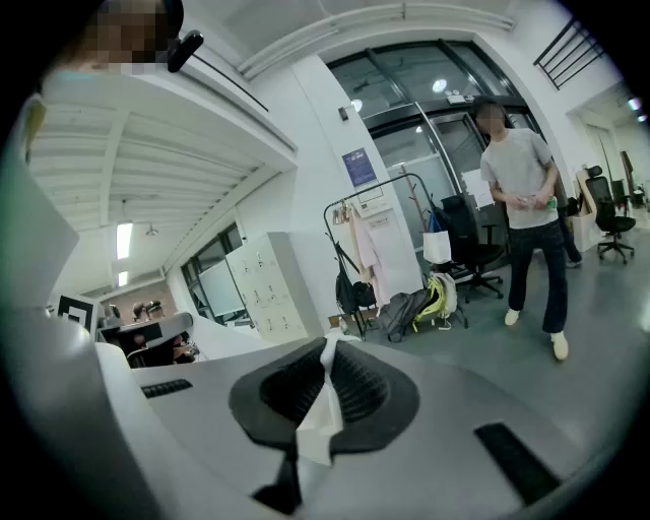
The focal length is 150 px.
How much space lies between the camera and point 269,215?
86.38 inches

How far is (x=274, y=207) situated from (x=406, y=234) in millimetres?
1861

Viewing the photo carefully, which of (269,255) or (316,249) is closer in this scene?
(269,255)

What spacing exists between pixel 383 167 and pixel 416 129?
110.4 centimetres

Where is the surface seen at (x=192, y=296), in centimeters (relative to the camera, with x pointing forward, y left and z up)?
(360.2, 404.7, -98.5)

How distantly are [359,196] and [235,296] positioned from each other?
121.26 inches

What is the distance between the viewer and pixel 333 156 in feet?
5.78

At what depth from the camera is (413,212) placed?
1.94m

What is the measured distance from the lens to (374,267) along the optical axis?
4.508ft

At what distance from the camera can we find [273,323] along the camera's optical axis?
2024 millimetres

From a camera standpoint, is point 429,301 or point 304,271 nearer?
point 429,301

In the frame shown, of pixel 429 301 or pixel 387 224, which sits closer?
pixel 429 301

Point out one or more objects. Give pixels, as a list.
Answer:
- clothes rack [351,196]

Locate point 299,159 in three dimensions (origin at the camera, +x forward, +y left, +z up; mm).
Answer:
(1896, 425, 1438)

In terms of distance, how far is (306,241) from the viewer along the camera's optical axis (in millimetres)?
2113

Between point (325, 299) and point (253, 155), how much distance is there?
6.696ft

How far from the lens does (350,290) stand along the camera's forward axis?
1.59m

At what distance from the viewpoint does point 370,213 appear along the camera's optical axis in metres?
1.79
